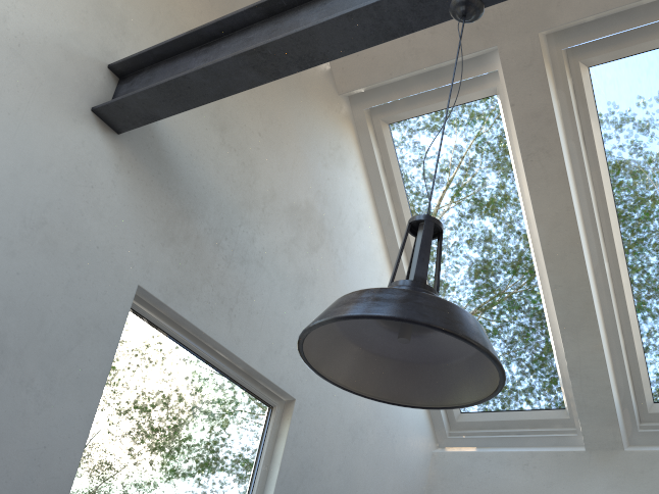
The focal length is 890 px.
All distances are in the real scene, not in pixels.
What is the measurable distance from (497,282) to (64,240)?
228cm

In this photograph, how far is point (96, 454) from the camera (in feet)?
9.72

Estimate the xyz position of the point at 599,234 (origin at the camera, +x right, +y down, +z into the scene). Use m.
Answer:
(1.18, -0.05, 4.03)

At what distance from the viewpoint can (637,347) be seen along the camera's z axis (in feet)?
13.5

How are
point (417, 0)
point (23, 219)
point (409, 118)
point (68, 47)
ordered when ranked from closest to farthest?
point (417, 0) → point (23, 219) → point (68, 47) → point (409, 118)

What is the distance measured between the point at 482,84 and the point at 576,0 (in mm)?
578

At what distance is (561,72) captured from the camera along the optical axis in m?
3.95

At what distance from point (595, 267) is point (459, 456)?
1.21m

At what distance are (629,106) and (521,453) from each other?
169 cm

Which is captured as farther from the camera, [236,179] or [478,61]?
[478,61]

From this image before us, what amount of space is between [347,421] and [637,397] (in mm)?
1345

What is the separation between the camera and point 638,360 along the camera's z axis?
413 cm

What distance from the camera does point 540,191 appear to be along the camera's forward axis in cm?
403

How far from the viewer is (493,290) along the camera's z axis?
446cm

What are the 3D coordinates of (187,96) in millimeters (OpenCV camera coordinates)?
(-456, -482, 2951)

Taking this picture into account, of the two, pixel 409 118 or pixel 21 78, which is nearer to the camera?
pixel 21 78

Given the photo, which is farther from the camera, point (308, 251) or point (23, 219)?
point (308, 251)

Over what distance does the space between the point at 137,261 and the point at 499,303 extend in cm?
201

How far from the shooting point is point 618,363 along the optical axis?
4.12 metres

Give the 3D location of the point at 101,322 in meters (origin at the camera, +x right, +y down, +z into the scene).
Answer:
(-0.78, 0.25, 2.99)

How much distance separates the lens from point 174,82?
9.53 ft

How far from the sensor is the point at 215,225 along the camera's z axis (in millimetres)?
3555

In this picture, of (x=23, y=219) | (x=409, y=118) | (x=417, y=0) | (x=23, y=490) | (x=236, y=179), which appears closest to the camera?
(x=417, y=0)
